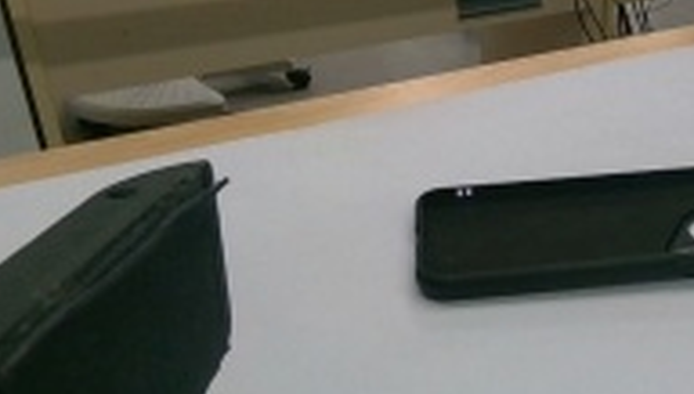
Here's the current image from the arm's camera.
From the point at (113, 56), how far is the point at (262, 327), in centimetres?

The point at (113, 56) and the point at (262, 327) are 125.3 cm apart.

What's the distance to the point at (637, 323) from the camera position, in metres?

The point at (637, 323) appears at a camera distance of 0.275 m.

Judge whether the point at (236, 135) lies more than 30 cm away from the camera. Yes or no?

yes

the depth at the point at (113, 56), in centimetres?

Relative to the camera, the point at (113, 56) sits at a depth of 146.5 cm.

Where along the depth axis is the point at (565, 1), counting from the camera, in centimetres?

The point at (565, 1) lies at roughly 170.1 cm from the camera.

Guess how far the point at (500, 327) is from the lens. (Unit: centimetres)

The distance from the camera to the point at (500, 327) is 28.5 cm.

